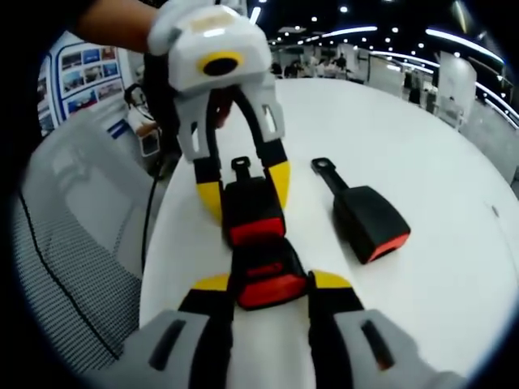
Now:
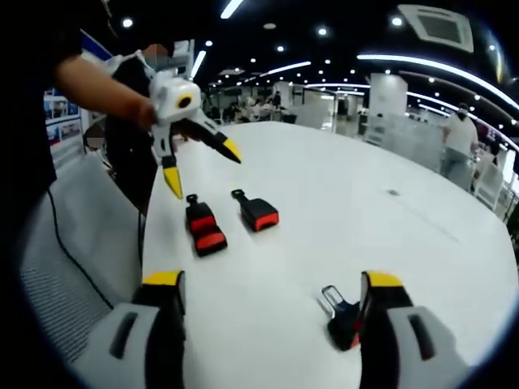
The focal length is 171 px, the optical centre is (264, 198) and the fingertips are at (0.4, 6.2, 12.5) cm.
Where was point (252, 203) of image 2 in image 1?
[357, 195]
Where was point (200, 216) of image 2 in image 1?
[254, 218]
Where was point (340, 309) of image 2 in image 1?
out of view
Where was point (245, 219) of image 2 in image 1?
[343, 227]
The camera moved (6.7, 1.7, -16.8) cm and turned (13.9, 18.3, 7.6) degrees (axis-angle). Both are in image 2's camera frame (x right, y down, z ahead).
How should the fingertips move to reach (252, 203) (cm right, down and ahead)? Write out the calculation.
Same point in image 1: (357, 195)
Lens distortion: too large to triangulate
Estimated depth ≈ 32.6 cm
Right of the camera = (x - centre x) · depth / focal length = (252 - 264) · 32.6 / 171 = -2.3 cm
Down from the camera = (y - centre y) · depth / focal length = (203 - 198) · 32.6 / 171 = 1.0 cm
Offset = (right, down, depth) - fingertips = (-2.3, 1.0, 32.6) - (0.4, 6.2, 12.5) = (-2.7, -5.2, 20.1) cm
If I closed now, would that point be between the fingertips? no
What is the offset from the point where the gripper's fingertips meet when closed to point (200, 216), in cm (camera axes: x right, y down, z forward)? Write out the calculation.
Same point in image 1: (254, 218)
Lens distortion: small
With the camera's turn undone = (254, 218) rotated by (-13.9, -18.3, -7.6) degrees = (200, 271)
Disparity in y = 271 - 216 = 55 px
Pixels from centre = 271 - 198 = 73 px
Depth = (focal length · move down - pixels from centre · move ahead) / disparity = (171 · 1.7 - 73 · (-16.8)) / 55 = (290.7 - (-1226.4)) / 55 = 1517.1 / 55 = 27.6 cm
Right of the camera ≈ -10.9 cm
Down from the camera ≈ 3.1 cm
Offset = (right, down, depth) - fingertips = (-10.9, 3.1, 27.6) - (0.4, 6.2, 12.5) = (-11.3, -3.1, 15.1) cm
If I closed now, would that point be between the fingertips? no
